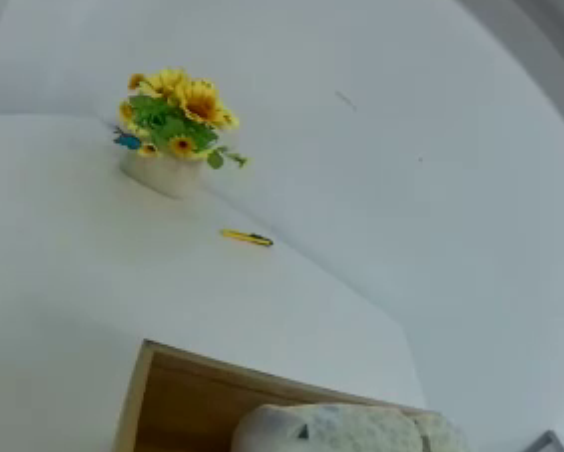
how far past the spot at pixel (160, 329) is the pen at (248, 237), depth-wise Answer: 26.0 cm
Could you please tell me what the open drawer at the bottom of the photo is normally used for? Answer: It is normally used for storing things.
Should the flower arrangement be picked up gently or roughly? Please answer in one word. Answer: Gently
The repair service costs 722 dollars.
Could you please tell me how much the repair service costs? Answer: 722 dollars
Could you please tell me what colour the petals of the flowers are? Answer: The petals are yellow.
